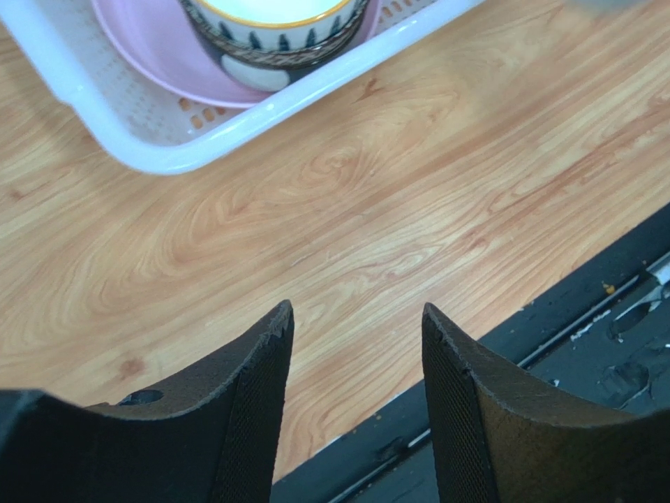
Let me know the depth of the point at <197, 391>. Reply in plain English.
Maybe 0.078 m.
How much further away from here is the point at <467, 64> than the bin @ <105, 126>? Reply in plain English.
About 0.137 m further away.
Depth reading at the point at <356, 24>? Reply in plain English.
Approximately 0.266 m.
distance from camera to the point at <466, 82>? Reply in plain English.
Estimated at 0.357 m.
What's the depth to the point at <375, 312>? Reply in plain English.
It's roughly 0.323 m from the lens.
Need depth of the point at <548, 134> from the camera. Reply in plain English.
Close to 0.356 m.
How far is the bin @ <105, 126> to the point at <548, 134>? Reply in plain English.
Estimated: 0.314 m.
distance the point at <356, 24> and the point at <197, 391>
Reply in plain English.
I'd say 0.247 m.
